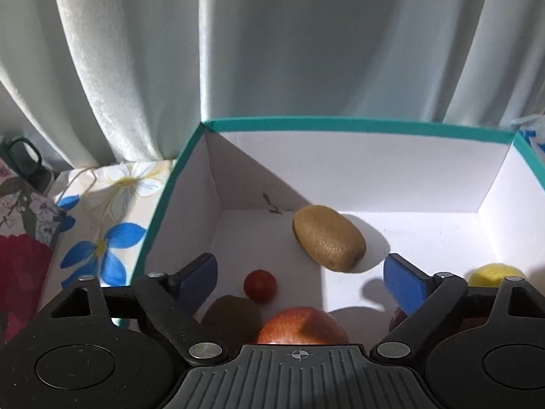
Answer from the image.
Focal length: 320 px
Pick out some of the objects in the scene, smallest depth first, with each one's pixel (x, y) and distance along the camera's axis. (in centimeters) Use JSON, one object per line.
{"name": "brown kiwi", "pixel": [235, 321], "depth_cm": 20.3}
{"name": "yellow lemon", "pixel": [489, 275], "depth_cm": 20.3}
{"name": "red cherry tomato", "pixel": [260, 286], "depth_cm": 24.0}
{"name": "brown kiwi", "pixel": [332, 241], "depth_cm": 25.3}

